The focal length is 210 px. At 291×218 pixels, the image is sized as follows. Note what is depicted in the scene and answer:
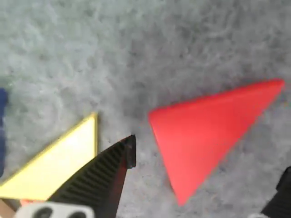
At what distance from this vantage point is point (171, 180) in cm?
13.5

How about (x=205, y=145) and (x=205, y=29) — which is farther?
(x=205, y=145)

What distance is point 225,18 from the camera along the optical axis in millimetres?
97

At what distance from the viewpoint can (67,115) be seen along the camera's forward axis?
121 mm

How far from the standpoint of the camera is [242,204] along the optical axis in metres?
0.145

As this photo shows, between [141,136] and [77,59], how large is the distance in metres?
0.057

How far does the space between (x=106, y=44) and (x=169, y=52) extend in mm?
32

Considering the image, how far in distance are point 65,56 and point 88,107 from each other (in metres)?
0.030

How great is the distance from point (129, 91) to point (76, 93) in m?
0.029

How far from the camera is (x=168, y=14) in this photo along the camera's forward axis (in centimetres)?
9.7

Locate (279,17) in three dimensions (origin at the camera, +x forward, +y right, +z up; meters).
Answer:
(0.096, 0.064, 0.042)

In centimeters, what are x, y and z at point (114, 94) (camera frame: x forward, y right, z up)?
(11.4, -1.6, 0.7)

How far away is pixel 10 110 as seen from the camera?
0.122m

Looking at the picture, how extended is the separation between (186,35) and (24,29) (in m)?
0.079

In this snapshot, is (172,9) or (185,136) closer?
(172,9)

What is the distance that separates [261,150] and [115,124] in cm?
9.0

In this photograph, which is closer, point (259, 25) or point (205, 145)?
point (259, 25)

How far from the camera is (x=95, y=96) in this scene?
0.378ft

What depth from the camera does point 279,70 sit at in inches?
4.20

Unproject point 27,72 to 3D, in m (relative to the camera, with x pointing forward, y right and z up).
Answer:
(0.112, -0.062, 0.019)

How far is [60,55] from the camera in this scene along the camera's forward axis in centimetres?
10.7
